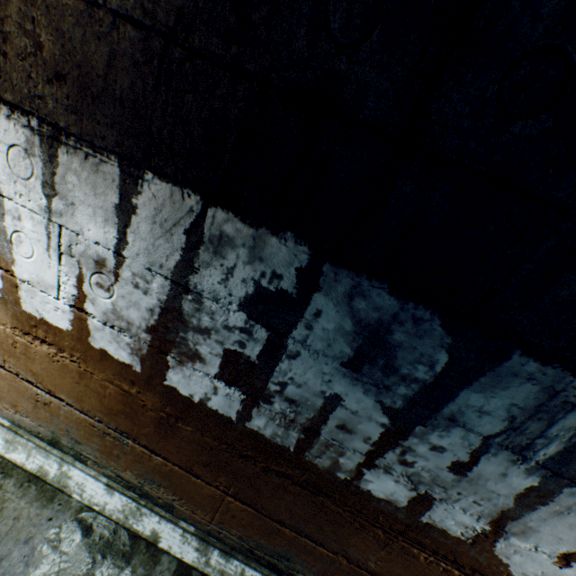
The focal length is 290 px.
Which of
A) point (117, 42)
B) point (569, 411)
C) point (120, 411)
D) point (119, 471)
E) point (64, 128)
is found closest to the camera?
point (117, 42)

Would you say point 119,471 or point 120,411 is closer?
point 120,411

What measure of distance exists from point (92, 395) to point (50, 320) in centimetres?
41

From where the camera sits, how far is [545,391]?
0.83 m

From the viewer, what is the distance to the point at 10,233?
3.73 feet

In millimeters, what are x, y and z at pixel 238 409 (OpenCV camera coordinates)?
(-204, 495, 1178)

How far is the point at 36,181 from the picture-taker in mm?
1011

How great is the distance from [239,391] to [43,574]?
53.9 inches

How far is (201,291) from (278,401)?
0.51 meters

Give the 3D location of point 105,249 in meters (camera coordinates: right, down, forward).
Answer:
(-0.66, -0.14, 1.05)

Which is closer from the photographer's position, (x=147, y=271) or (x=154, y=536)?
(x=147, y=271)

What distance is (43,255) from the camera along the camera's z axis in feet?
3.72

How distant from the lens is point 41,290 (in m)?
1.21

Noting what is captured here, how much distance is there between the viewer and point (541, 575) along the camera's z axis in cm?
110

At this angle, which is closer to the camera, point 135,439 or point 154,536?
point 135,439

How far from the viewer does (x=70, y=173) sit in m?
0.96

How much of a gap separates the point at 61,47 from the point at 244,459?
158cm

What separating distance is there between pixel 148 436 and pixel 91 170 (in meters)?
1.20

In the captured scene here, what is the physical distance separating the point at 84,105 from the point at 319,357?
3.52 feet

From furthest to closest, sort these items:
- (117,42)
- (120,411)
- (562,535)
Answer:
(120,411), (562,535), (117,42)

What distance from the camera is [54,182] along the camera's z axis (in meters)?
0.99

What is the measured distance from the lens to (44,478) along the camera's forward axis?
1657 mm

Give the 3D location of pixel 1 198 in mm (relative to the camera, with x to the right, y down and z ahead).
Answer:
(-1076, -336, 1081)
